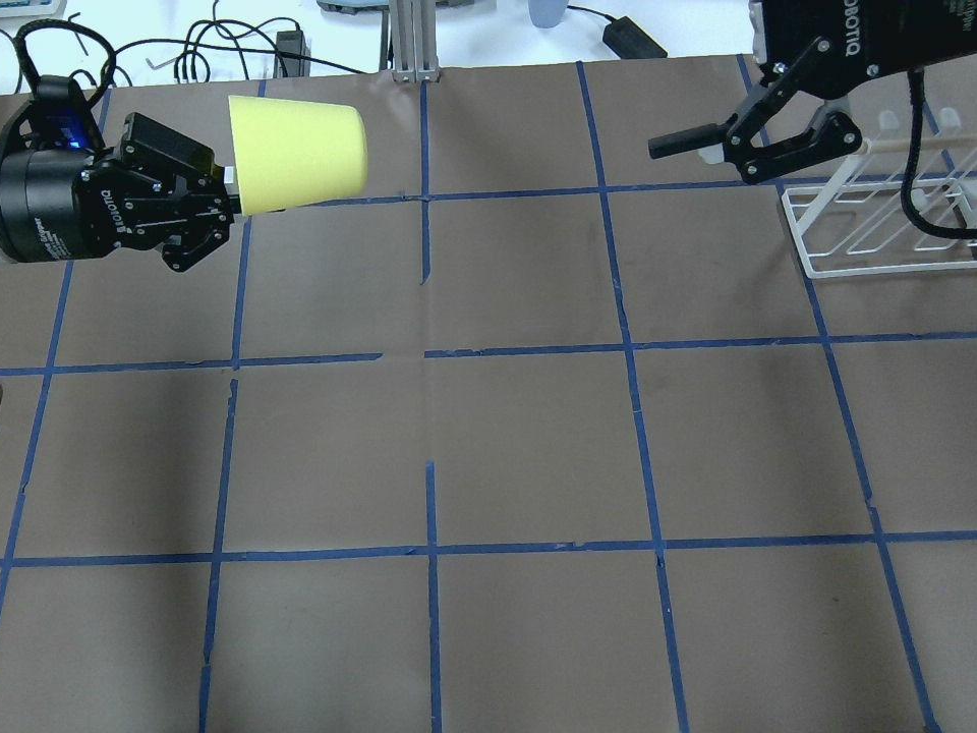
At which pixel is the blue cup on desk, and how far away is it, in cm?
(546, 13), 118.0 cm
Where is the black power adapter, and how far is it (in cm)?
(622, 35), 116.4 cm
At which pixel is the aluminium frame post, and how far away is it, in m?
(414, 48), 1.005 m
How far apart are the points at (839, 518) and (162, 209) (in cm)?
75.1
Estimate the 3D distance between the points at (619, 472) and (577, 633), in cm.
18.2
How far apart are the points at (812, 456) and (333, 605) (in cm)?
56.1
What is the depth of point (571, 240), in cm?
94.1
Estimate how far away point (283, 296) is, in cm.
93.5
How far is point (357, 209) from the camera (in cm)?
98.5
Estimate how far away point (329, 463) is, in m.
0.833
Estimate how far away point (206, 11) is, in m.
1.280
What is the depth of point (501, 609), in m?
0.753
